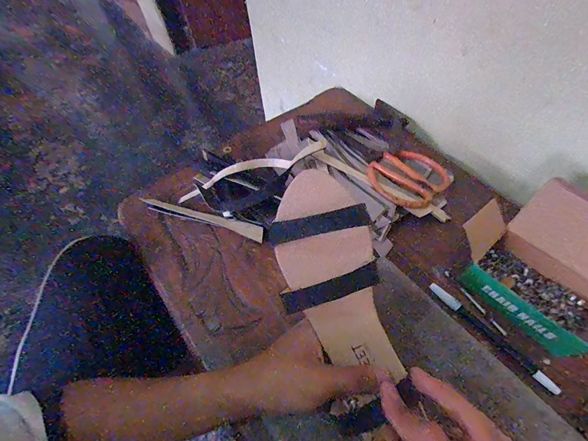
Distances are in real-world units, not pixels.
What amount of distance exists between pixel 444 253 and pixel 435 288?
4.9cm

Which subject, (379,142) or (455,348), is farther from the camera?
(379,142)

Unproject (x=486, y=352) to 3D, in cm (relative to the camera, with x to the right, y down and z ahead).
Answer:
(19.5, 13.4, 30.3)

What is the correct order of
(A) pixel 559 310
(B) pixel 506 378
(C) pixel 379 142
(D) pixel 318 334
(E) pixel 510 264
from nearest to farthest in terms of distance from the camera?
1. (D) pixel 318 334
2. (B) pixel 506 378
3. (A) pixel 559 310
4. (E) pixel 510 264
5. (C) pixel 379 142

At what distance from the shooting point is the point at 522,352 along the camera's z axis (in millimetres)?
309

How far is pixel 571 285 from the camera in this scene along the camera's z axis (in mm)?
332

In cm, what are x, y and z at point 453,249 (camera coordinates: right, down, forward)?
(19.5, 3.5, 36.6)

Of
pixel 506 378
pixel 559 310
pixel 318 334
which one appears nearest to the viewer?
pixel 318 334

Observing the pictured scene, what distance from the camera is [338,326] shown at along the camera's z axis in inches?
9.97

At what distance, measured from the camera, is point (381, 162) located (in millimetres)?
430

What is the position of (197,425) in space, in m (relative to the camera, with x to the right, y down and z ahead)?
(-0.103, 0.219, 0.320)

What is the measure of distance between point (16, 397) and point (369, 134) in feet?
1.749

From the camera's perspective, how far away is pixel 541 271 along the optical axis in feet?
1.139

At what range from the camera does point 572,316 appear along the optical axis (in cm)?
31.6

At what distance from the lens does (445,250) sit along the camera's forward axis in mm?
368

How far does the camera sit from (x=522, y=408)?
0.278m

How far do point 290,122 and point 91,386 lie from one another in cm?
42.4

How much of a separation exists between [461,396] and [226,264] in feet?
0.943

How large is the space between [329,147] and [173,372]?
35.2cm

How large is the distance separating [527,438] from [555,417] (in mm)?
33

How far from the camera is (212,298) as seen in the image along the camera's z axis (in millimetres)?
371

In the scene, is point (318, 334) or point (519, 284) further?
point (519, 284)

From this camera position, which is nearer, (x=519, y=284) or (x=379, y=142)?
(x=519, y=284)
